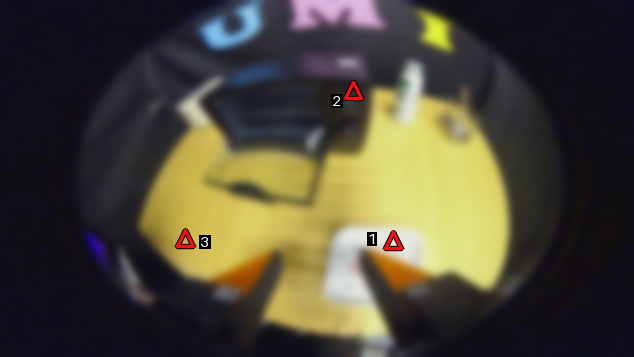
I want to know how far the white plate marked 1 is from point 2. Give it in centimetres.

27.1 centimetres.

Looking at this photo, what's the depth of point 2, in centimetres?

19.5 centimetres.

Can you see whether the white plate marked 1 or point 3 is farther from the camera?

Point 3.

